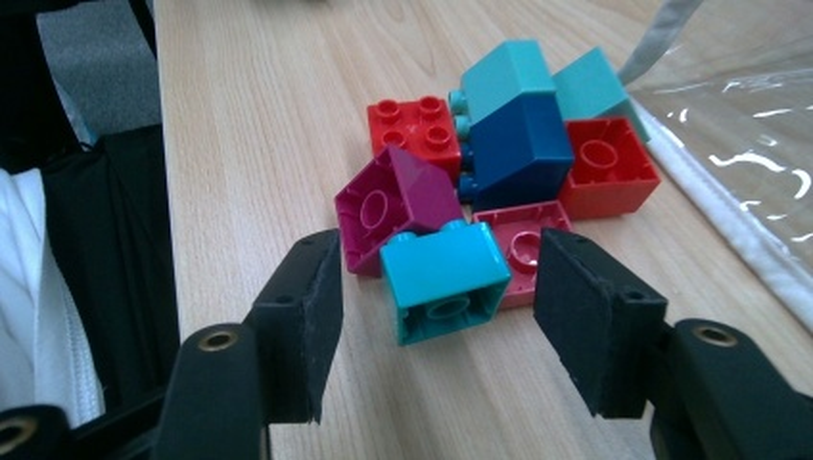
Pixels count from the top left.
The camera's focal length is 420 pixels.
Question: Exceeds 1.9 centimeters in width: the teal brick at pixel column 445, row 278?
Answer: yep

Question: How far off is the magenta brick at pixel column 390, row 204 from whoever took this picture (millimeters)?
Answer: 128 millimeters

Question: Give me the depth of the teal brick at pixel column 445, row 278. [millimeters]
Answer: 110 millimeters

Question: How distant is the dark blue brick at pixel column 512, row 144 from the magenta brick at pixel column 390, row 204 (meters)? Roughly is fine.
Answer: 0.05 meters

